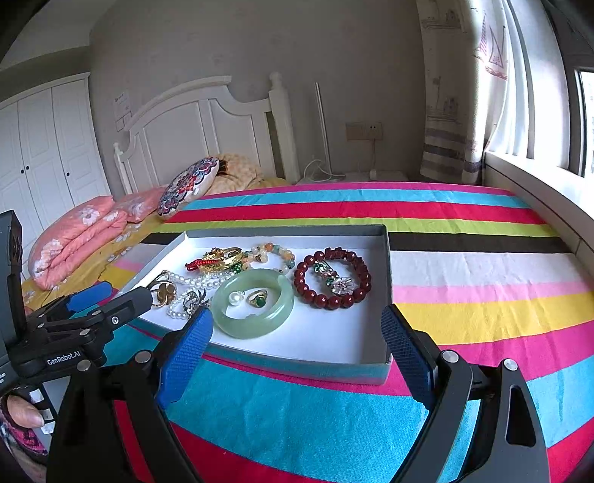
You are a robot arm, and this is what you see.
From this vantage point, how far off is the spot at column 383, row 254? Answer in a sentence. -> The spot at column 383, row 254 has a depth from the camera of 24.1 centimetres.
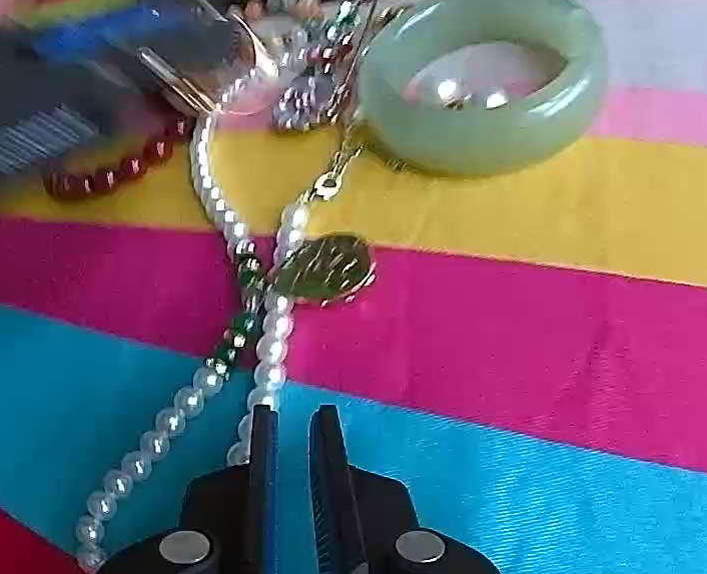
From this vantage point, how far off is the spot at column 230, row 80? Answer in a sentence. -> The spot at column 230, row 80 has a depth from the camera of 22.0 centimetres.
